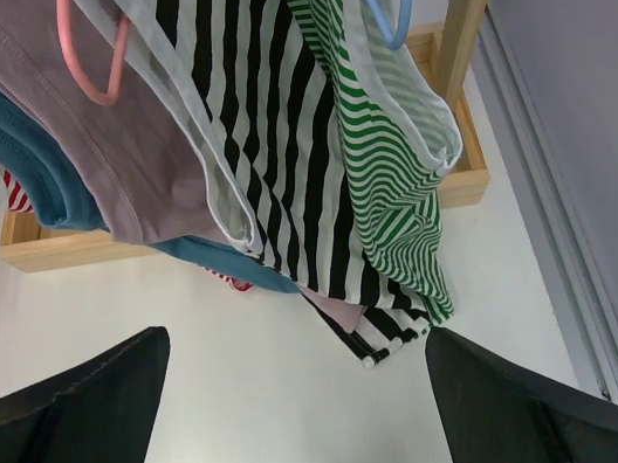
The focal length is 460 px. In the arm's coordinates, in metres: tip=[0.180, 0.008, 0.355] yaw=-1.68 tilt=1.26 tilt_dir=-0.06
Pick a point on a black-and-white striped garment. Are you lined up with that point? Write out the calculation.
Black-and-white striped garment: at (276, 163)
Spot straight below the gripper: (348, 424)
Gap right in the image ≈ -0.036 m
Gap up in the image ≈ 0.169 m
Image right, in the arm's axes = (cos(yaw), sin(yaw)) = (cos(-1.68), sin(-1.68)) = (-0.109, -0.994)
Image up, in the arm's axes = (-sin(yaw), cos(yaw)) = (0.994, -0.109)
Move = gap right × image right + gap up × image up = -0.036 × (-0.109, -0.994) + 0.169 × (0.994, -0.109) = (0.172, 0.017) m
Goal = tip + move = (0.180, 0.008) + (0.172, 0.017) = (0.352, 0.025) m
Distance to move = √(0.172² + 0.017²) = 0.173 m
Lined up (within 0.02 m)? 0.173 ≥ 0.02, so no
